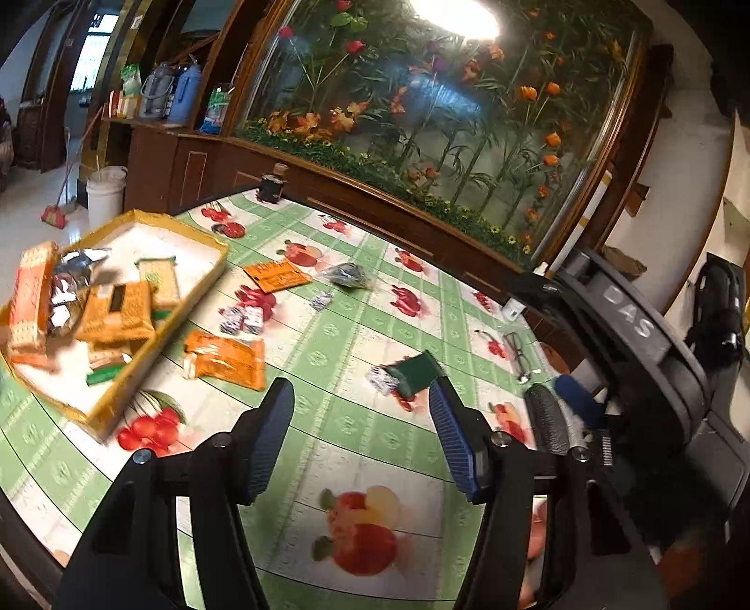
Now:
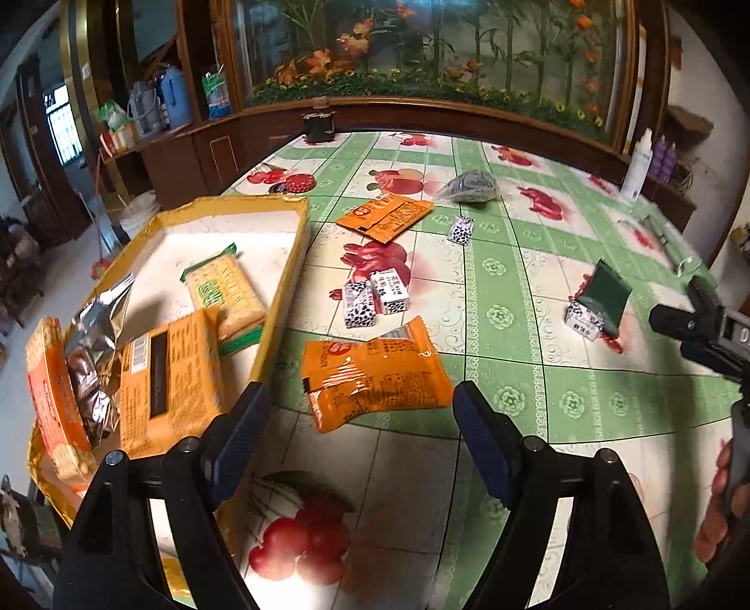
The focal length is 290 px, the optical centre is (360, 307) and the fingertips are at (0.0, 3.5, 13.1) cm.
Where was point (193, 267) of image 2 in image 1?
[146, 259]
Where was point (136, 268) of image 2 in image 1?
[107, 241]
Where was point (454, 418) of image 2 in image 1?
[259, 398]
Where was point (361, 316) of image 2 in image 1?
[229, 326]
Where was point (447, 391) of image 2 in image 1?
[262, 383]
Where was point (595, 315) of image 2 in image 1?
[390, 378]
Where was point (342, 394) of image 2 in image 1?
[202, 359]
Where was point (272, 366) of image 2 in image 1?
[171, 332]
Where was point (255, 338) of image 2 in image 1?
[166, 315]
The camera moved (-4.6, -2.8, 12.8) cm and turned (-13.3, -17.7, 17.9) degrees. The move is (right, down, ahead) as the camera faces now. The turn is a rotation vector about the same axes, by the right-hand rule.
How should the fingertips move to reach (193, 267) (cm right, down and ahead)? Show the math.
Match in image 1: (146, 259)
Lens distortion: too large to triangulate
Estimated depth ~ 21.8 cm
Right of the camera ~ -14.3 cm
Down from the camera ~ -3.5 cm
Offset = (right, down, depth) - fingertips = (-14.3, -3.5, 21.8) - (0.0, 3.5, 13.1) = (-14.3, -7.0, 8.7) cm
Would closing now pinch that exact spot? no
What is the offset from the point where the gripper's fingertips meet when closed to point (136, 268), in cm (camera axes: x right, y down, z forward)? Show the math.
Match in image 1: (107, 241)
Lens distortion: too large to triangulate
Estimated depth ~ 23.0 cm
Right of the camera ~ -23.0 cm
Down from the camera ~ -4.1 cm
Offset = (right, down, depth) - fingertips = (-23.0, -4.1, 23.0) - (0.0, 3.5, 13.1) = (-23.0, -7.6, 9.9) cm
Would closing now pinch that exact spot? no
